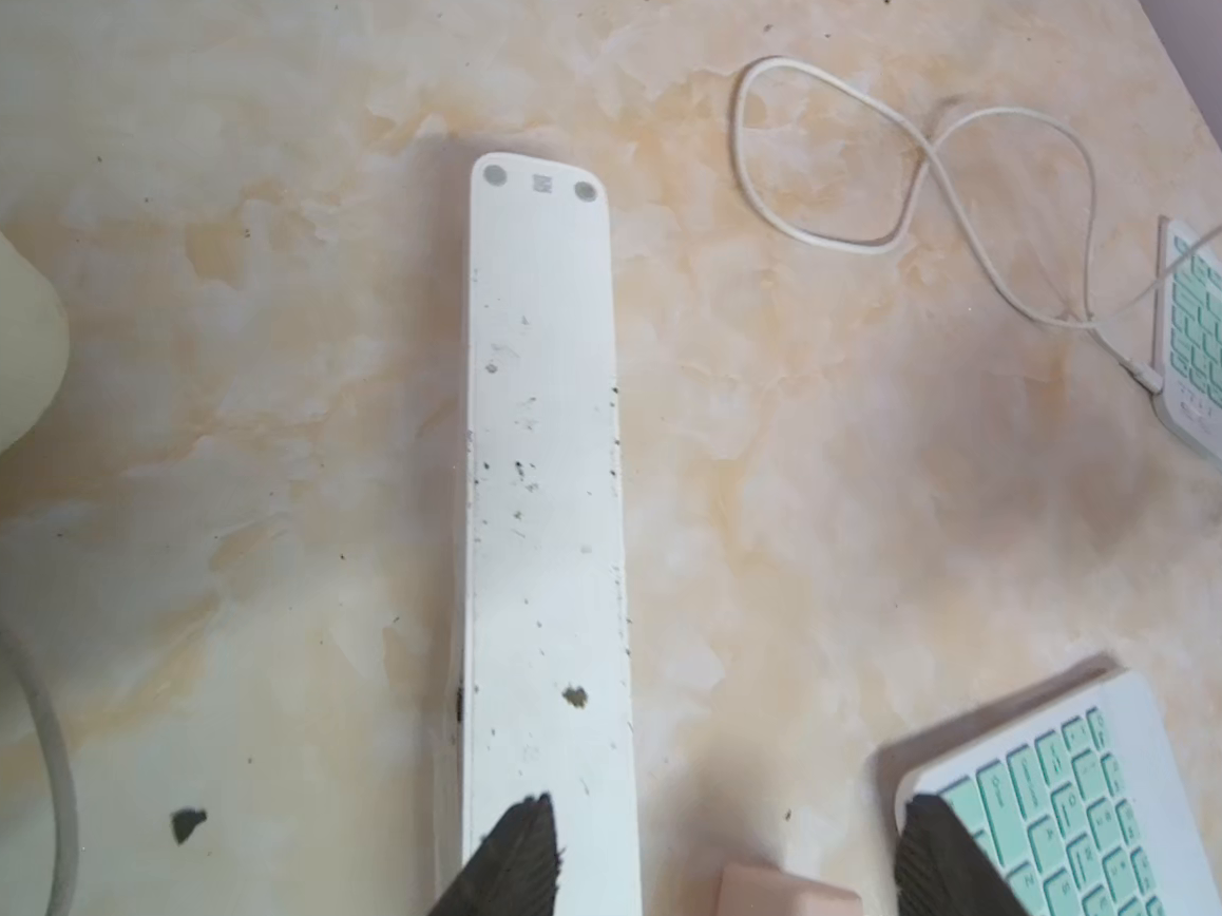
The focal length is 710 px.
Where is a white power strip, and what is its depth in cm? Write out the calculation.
Location: (545, 733)
Endpoints: (461, 627), (626, 620)
Apparent span = √((626 - 461)² + (627 - 620)²) = 165 px
Actual span ≈ 4.1 cm
Distance from the camera = focal length × actual span / apparent span = 710 × 4.1 / 165 = 17.6 cm
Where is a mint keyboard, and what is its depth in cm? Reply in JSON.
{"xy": [1044, 807], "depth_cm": 26.6}
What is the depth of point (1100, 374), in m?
0.38
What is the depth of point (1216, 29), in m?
0.59
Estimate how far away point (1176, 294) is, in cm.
43.3
